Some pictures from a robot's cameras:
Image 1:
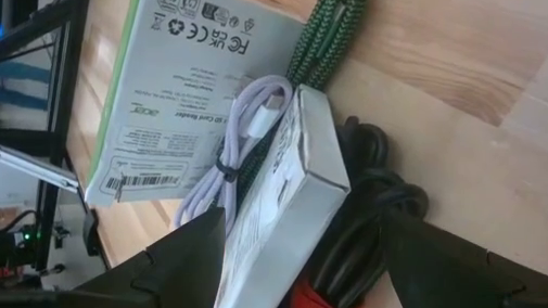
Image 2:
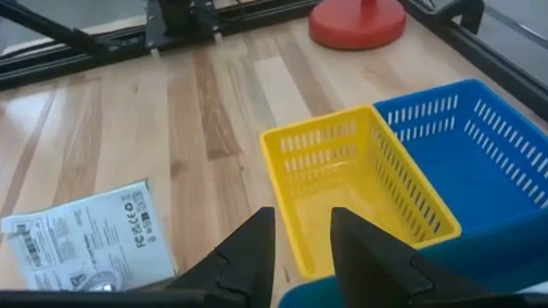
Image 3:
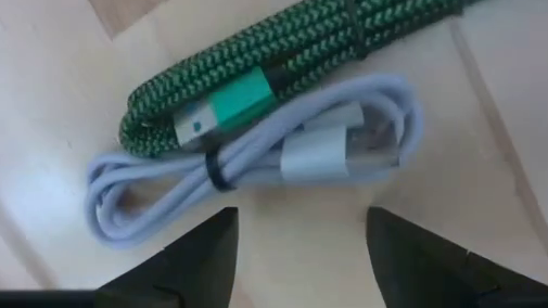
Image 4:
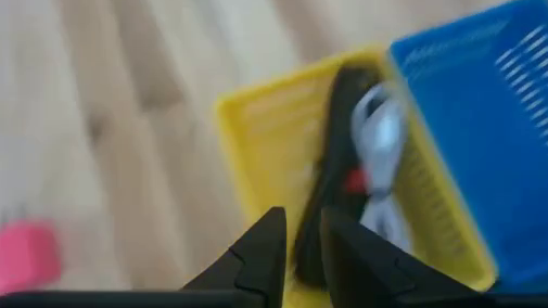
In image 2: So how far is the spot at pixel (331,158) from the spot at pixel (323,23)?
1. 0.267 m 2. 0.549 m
1. 0.267 m
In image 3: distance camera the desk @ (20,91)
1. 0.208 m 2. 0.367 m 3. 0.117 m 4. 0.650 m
3. 0.117 m
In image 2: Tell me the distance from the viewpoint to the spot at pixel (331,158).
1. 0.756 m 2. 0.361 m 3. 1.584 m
2. 0.361 m
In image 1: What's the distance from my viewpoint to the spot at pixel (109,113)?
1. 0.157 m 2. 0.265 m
1. 0.157 m
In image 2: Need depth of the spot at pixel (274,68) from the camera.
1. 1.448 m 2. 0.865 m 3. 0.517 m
3. 0.517 m
